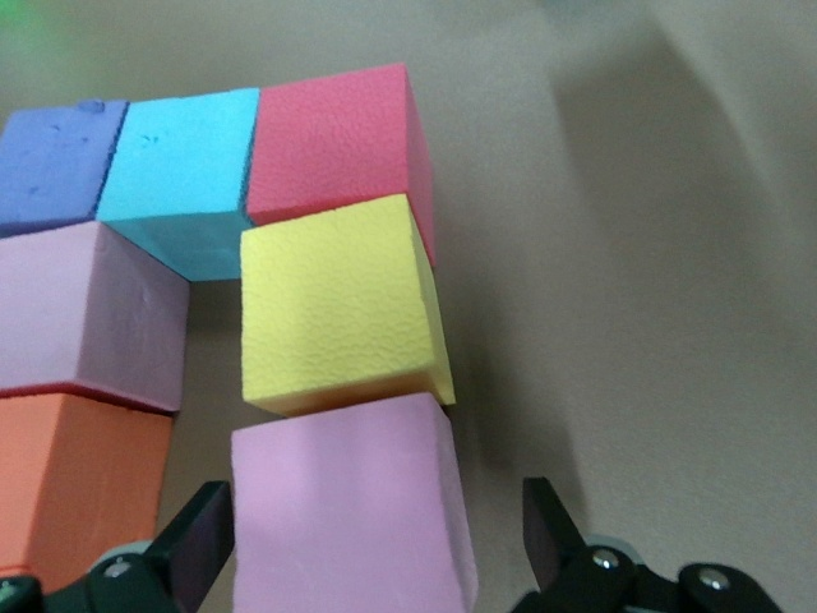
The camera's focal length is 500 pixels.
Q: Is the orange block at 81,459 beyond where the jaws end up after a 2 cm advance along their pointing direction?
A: No
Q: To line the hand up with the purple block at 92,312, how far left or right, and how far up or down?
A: 10.5 cm to the left / 5.6 cm up
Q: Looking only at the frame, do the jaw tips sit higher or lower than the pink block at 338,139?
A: Lower
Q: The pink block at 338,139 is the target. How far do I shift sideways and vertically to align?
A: 1.5 cm to the left / 11.9 cm up
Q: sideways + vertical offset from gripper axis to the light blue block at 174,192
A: 7.9 cm to the left / 10.1 cm up
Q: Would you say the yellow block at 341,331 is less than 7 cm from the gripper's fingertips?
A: Yes
